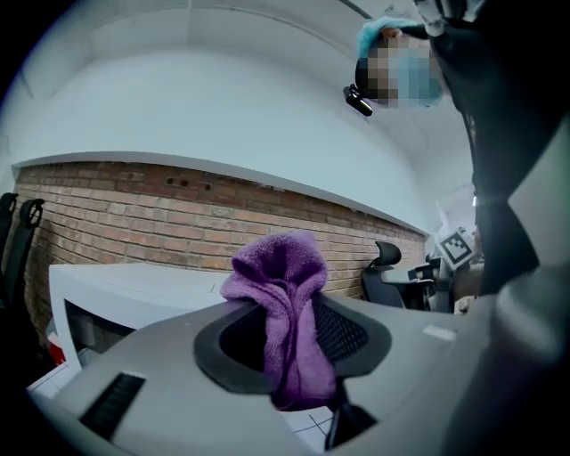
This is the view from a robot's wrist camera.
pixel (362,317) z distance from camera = 6.1 cm
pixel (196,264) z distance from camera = 50.6 cm
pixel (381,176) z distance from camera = 104.5 cm
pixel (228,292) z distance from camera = 8.8 cm
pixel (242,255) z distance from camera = 9.1 cm
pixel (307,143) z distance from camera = 71.4 cm
